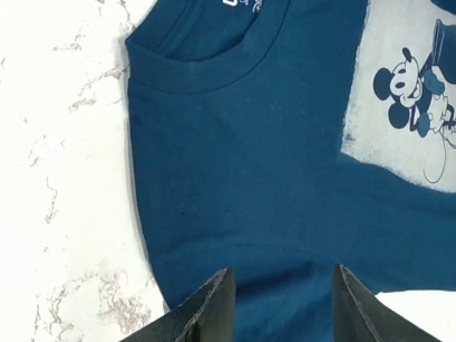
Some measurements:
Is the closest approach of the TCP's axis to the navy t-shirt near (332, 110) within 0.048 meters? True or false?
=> false
